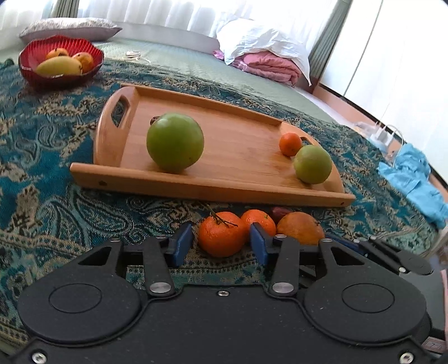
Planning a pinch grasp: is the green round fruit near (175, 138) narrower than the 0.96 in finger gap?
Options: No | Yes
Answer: No
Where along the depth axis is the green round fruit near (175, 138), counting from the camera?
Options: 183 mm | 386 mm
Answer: 183 mm
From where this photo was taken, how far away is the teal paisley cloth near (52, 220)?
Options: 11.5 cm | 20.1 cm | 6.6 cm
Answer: 11.5 cm
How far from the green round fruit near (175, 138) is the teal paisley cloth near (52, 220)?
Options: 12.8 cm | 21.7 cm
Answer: 12.8 cm
